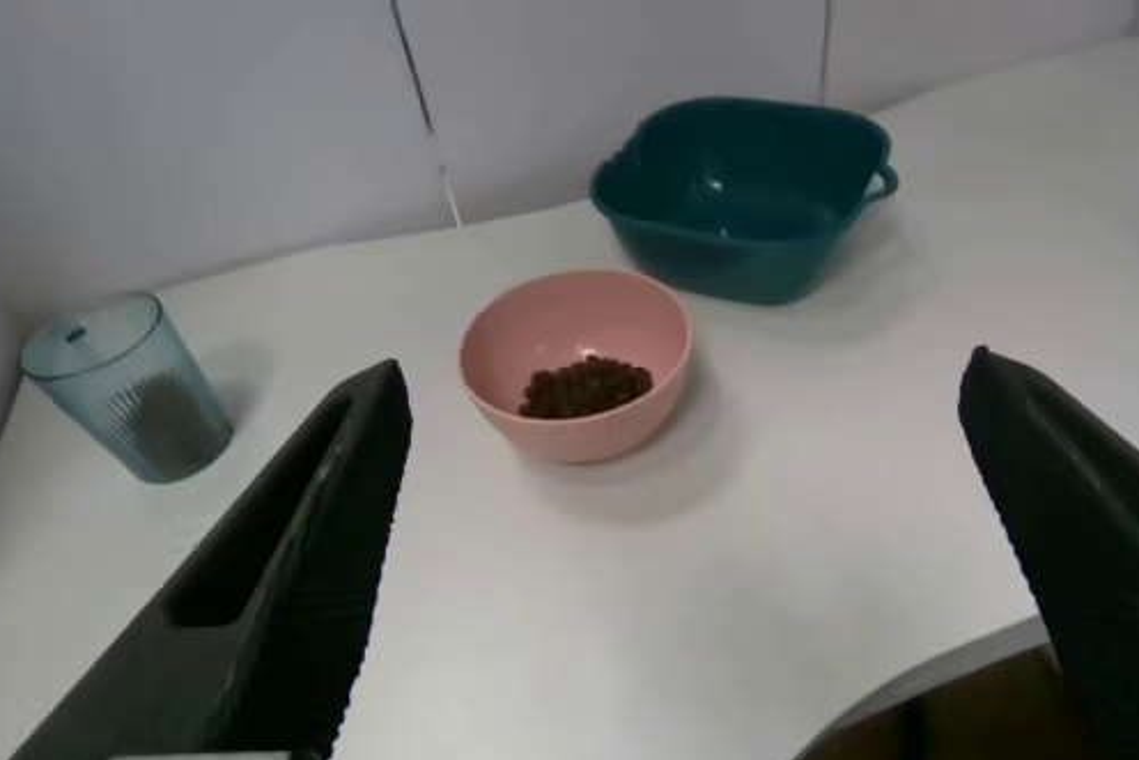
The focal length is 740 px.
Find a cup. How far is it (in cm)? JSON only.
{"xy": [129, 393], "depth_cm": 44.8}
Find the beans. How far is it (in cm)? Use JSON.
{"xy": [584, 384], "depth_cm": 48.9}
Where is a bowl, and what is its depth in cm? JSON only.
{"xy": [508, 340], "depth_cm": 50.1}
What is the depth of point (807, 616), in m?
0.39
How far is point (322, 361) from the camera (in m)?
0.58
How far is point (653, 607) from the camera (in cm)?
40.0
